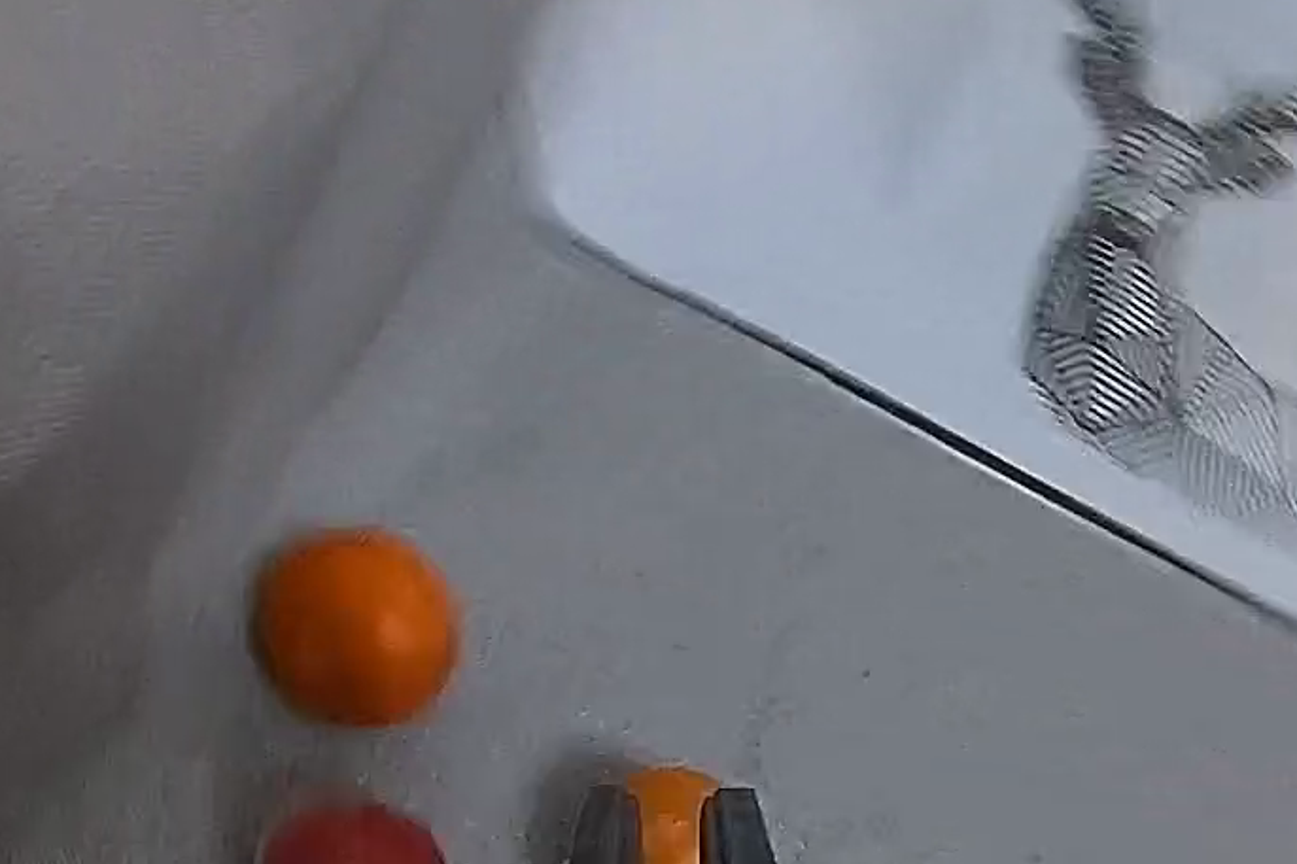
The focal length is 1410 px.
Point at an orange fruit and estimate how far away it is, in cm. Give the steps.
Pixel: (356, 611)
Opposite edges: (252, 628), (458, 628)
Apparent size = 458 − 252 = 206 px
Physical size ≈ 3.9 cm
Depth = focal length × physical size / apparent size = 1410 × 3.9 / 206 = 26.7 cm
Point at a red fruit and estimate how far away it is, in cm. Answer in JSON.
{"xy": [324, 857], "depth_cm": 22.9}
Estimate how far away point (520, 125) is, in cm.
32.5
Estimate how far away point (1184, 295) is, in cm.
41.7
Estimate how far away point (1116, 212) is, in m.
0.415
